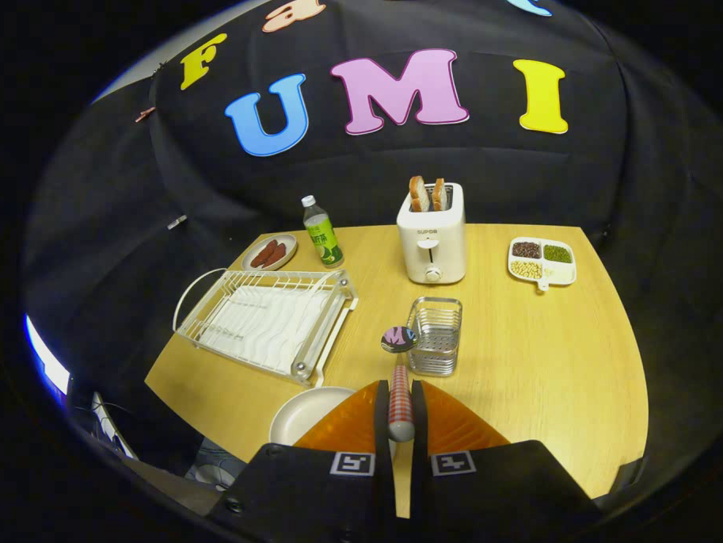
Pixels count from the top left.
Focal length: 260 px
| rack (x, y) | 266,323 |
